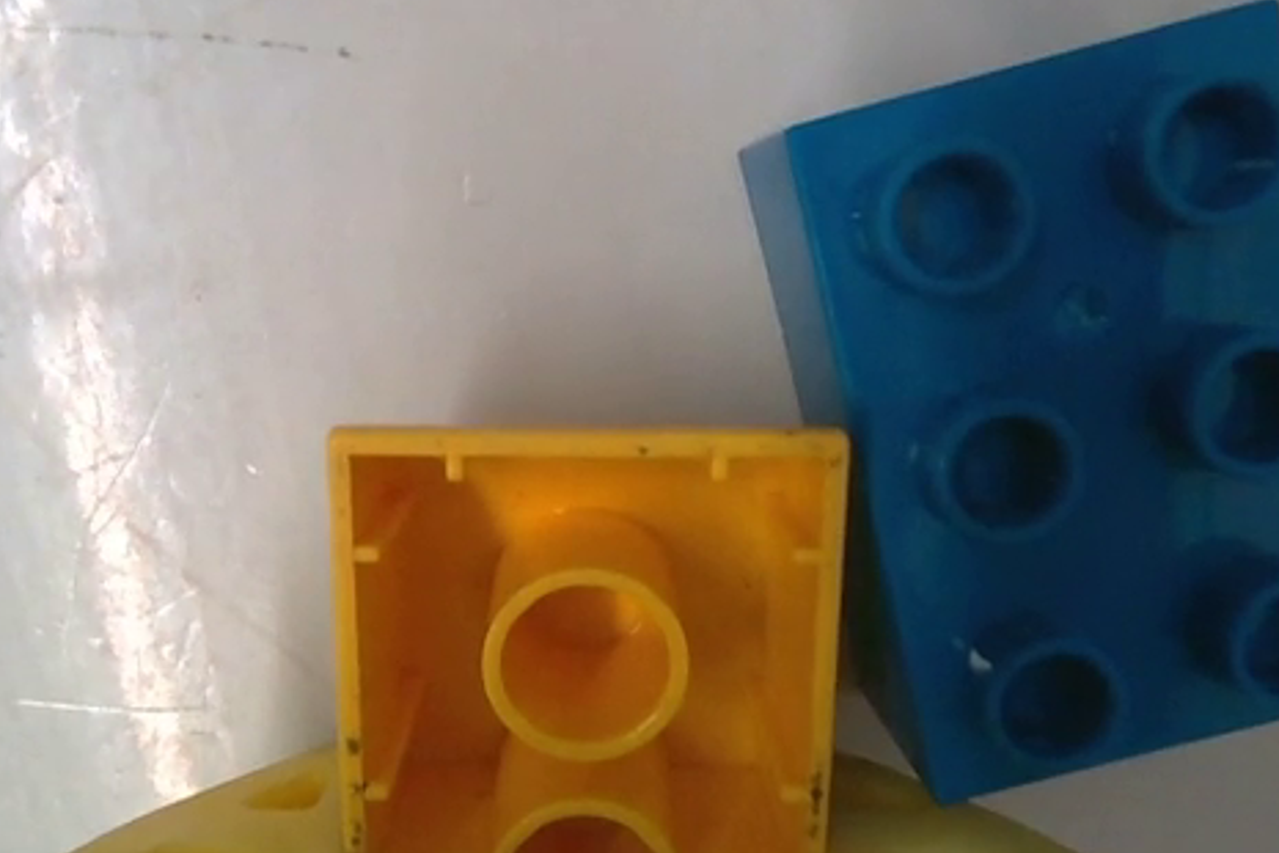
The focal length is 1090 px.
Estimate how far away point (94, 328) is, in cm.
8.7
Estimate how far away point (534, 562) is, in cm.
6.6
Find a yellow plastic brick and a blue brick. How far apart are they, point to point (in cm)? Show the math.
Yellow plastic brick: at (587, 625), depth ≈ 7.2 cm
Blue brick: at (1046, 268), depth ≈ 6.7 cm
Gap in the image plane ≈ 3.7 cm
Depth gap = 7.2 - 6.7 = 0.5 cm
Total distance = √(gap in the image plane² + depth gap²) = √(3.7² + 0.5²) = 3.7 cm
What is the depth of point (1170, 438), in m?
0.068
